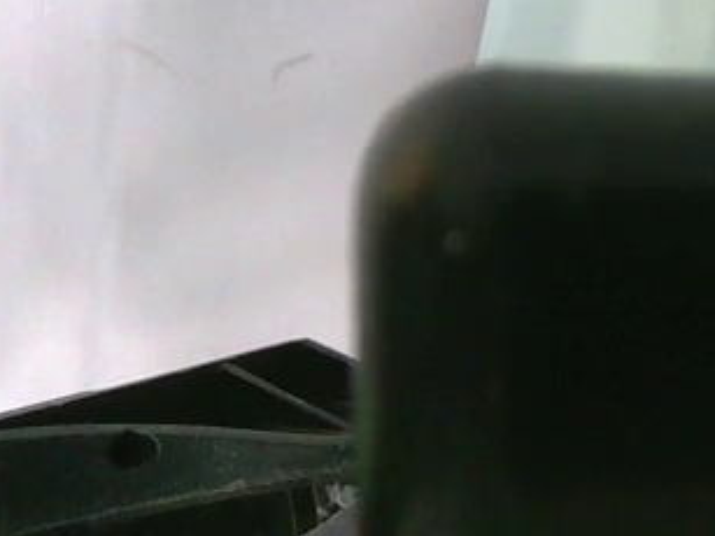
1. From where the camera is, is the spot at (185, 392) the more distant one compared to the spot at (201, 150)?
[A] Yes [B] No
B
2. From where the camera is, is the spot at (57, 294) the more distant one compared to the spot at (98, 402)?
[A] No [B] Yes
B
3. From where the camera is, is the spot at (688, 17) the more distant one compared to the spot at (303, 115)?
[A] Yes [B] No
B
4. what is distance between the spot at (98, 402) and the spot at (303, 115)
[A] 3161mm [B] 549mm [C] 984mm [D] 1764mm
B
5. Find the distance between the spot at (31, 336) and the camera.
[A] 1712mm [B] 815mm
B
